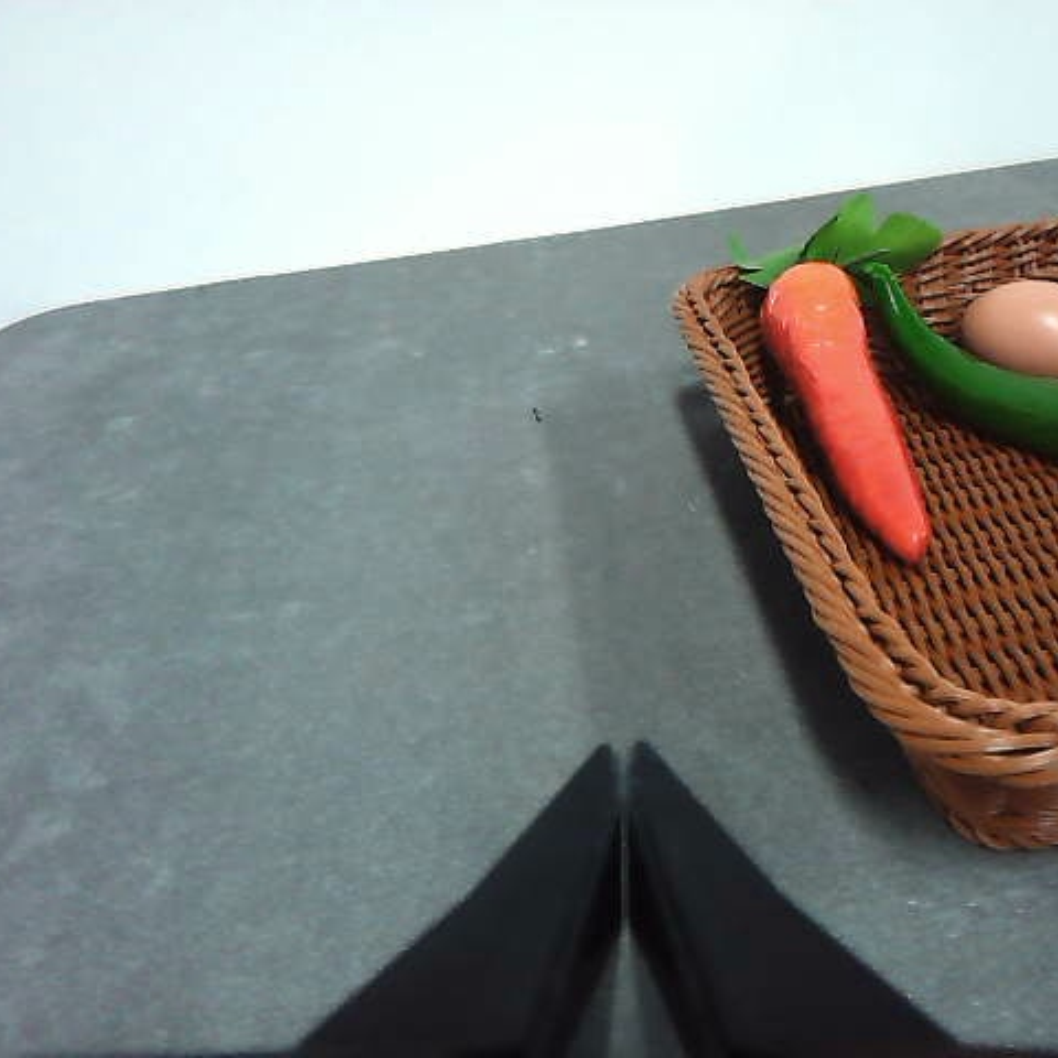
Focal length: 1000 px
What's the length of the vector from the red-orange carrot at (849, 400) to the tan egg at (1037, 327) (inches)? About 3.8 in.
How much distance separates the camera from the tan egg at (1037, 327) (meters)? The depth is 0.394 m.
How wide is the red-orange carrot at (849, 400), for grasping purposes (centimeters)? Something like 2.9 cm.
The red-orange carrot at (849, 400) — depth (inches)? Looks like 14.0 in.
